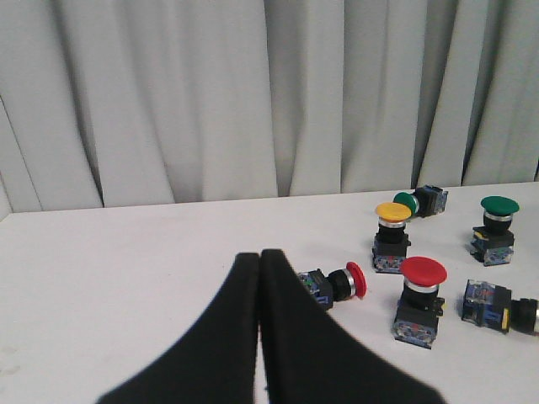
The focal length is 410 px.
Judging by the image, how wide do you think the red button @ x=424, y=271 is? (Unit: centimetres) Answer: around 3.7 cm
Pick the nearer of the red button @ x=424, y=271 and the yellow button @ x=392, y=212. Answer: the red button
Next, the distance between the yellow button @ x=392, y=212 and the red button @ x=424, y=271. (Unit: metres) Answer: around 0.107 m
